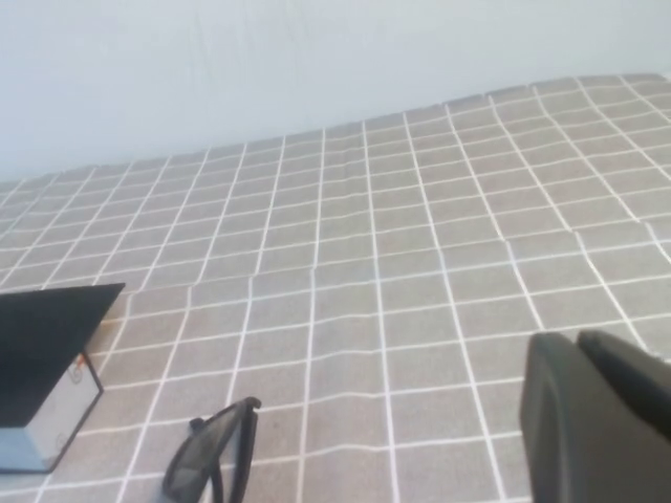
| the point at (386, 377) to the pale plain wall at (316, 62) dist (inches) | 19.0 |
